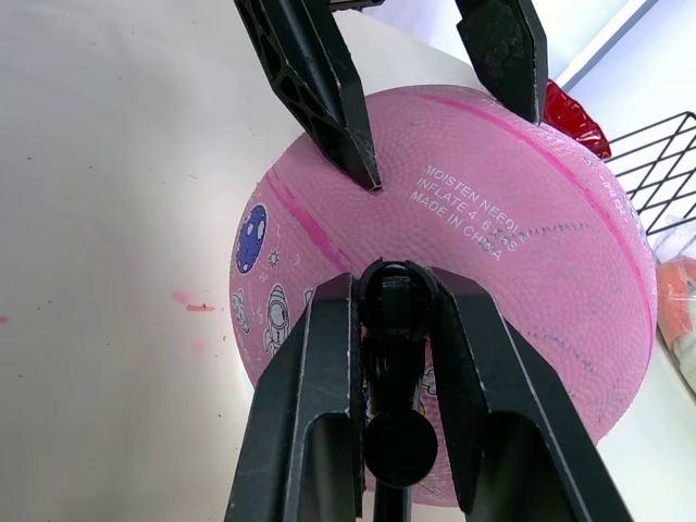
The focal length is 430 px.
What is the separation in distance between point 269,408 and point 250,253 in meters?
0.088

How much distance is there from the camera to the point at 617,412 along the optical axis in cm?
11.5

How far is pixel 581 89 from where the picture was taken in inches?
34.27

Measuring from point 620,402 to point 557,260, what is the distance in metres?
0.045

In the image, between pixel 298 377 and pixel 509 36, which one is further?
pixel 509 36

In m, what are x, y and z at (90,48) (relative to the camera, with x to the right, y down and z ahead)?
(-0.193, -0.158, 0.316)

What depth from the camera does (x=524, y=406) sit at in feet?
0.197

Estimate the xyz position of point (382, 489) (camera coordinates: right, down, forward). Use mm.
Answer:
(7, 48, 88)

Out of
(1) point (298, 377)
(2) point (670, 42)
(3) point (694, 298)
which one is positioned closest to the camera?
(1) point (298, 377)

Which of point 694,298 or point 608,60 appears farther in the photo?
point 608,60

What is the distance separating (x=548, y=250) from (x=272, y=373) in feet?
0.255

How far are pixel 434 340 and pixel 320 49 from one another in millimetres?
86

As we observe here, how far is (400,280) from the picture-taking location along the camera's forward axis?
8.9cm

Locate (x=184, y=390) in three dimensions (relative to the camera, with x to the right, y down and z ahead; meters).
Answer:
(-0.080, 0.065, 0.207)

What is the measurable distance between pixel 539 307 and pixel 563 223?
0.95 inches

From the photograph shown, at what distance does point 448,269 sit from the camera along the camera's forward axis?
4.14 inches

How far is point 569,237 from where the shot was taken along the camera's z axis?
110 millimetres

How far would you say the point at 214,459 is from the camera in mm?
195

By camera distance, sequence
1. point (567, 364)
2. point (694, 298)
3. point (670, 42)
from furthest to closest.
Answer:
point (670, 42), point (694, 298), point (567, 364)

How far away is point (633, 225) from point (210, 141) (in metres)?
0.280

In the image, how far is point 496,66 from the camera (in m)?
0.153

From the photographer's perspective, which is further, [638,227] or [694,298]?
[694,298]

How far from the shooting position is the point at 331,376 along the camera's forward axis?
0.208ft
